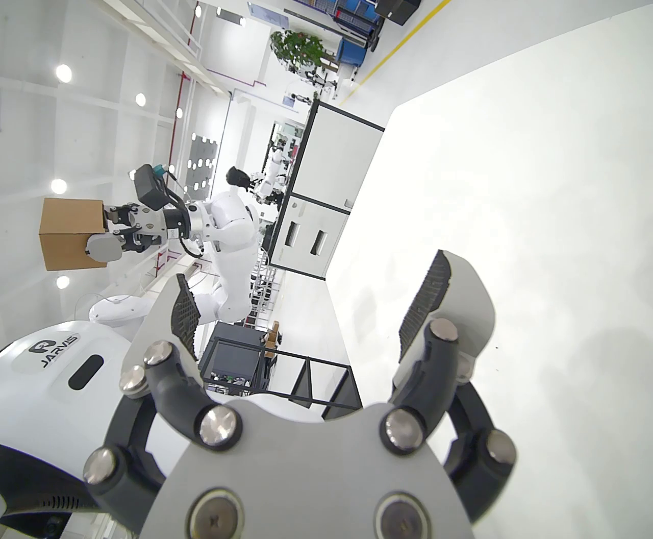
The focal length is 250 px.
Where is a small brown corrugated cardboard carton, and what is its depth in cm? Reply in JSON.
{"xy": [69, 221], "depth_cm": 35.6}
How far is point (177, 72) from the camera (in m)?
5.375
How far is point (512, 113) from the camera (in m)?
0.285
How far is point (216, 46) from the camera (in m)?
5.144
